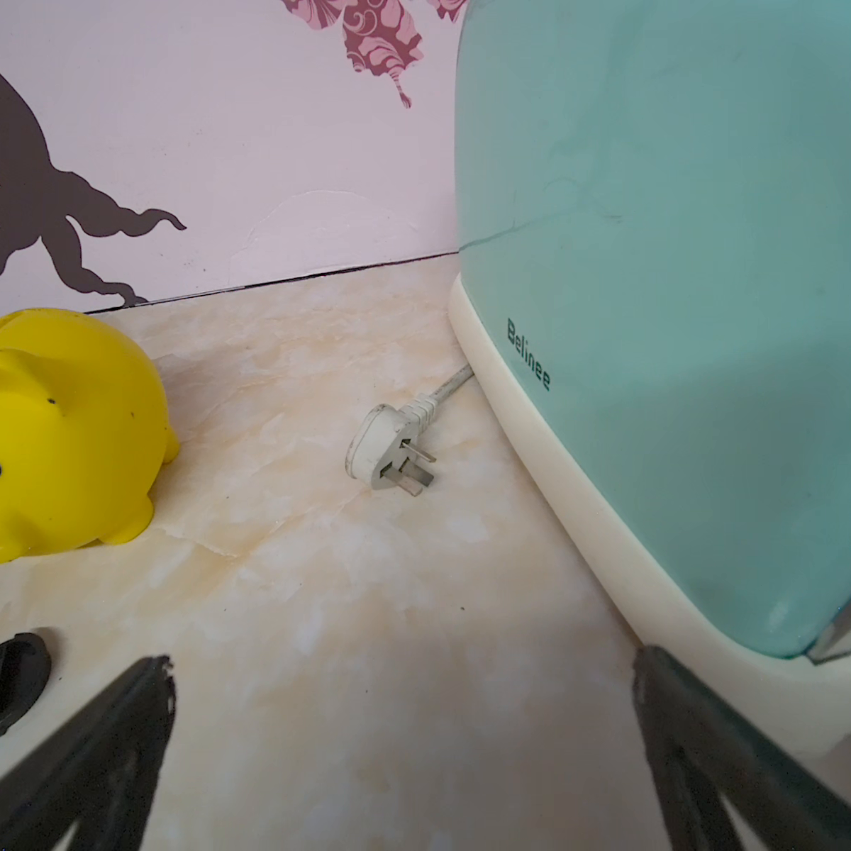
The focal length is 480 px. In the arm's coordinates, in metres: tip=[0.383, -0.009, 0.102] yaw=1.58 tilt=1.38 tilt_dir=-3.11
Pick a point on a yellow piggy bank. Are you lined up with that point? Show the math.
Yellow piggy bank: pixel (32, 441)
Where the gripper would land if it went straight down: (442, 823)
Offset right in the image: about -0.149 m
Offset up in the image: about 0.097 m
Image right, in the arm's axes = (cos(yaw), sin(yaw)) = (cos(1.58), sin(1.58)) = (-0.009, 1.000)
Image up, in the arm's axes = (-sin(yaw), cos(yaw)) = (-1.000, -0.009)
Move = offset right * image right + offset up * image up = -0.149 * (-0.009, 1.000) + 0.097 * (-1.000, -0.009) = (-0.096, -0.150) m
New position = tip + move = (0.383, -0.009) + (-0.096, -0.150) = (0.287, -0.159) m
Length of the move = sqrt((-0.096)^2 + (-0.150)^2) = 0.178 m
Lined up (within 0.02 m)? 0.178 >= 0.02, so no
